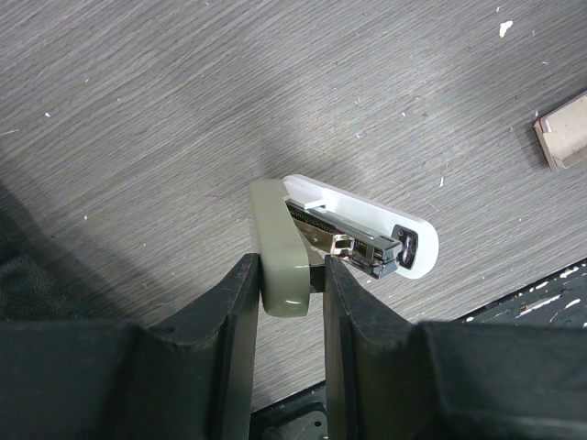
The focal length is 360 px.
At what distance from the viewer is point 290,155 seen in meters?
0.252

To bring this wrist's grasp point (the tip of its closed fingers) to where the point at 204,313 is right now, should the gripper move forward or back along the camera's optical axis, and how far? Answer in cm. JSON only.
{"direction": "back", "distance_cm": 6.5}

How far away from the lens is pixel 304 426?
31.8 cm

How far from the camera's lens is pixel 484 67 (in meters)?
0.240

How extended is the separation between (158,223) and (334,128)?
0.144m

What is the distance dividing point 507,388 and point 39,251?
0.314 m

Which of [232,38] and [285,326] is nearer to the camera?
[232,38]

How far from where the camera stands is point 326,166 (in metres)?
0.256

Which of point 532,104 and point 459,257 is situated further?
point 459,257

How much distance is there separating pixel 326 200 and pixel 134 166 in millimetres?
143

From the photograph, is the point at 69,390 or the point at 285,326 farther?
the point at 285,326

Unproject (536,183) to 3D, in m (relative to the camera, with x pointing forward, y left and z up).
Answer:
(0.266, -0.181, 0.028)

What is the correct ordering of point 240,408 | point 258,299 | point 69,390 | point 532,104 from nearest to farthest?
point 69,390 → point 240,408 → point 258,299 → point 532,104

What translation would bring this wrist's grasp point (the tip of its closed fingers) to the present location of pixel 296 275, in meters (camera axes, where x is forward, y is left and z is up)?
(-0.023, -0.003, -0.002)

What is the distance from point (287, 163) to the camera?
10.00 inches

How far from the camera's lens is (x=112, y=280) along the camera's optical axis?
0.275m

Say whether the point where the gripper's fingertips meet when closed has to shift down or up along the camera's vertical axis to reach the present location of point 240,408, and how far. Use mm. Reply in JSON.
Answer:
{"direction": "down", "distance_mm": 28}

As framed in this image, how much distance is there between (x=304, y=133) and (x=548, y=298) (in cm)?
24.4

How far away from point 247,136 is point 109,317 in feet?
0.596

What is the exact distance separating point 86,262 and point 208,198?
0.107 metres

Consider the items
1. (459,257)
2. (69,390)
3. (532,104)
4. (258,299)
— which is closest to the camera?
(69,390)

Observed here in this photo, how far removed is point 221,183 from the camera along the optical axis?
0.841ft

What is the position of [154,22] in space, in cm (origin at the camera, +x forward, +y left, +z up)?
(22.4, 8.8, 12.5)

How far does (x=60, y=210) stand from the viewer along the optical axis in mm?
257

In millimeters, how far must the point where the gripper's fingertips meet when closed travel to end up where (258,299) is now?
28

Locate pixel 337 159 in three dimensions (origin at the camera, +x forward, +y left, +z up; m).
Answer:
(0.254, -0.031, 0.044)

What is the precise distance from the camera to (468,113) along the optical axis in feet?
0.815
